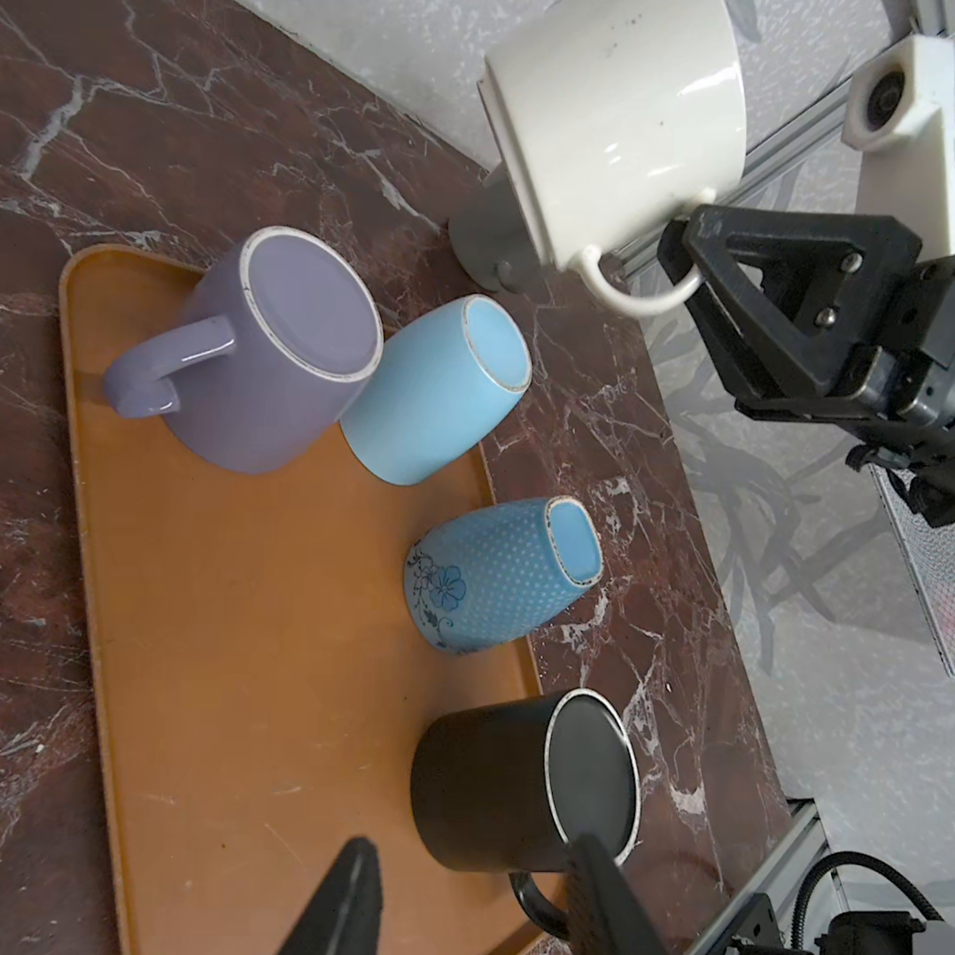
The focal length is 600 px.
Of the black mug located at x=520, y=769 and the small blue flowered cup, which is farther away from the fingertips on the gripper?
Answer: The small blue flowered cup
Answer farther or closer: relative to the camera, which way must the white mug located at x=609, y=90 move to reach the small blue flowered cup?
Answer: Farther
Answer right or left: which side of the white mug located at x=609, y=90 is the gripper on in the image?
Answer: Left
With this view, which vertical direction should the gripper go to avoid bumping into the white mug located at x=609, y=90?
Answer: Down
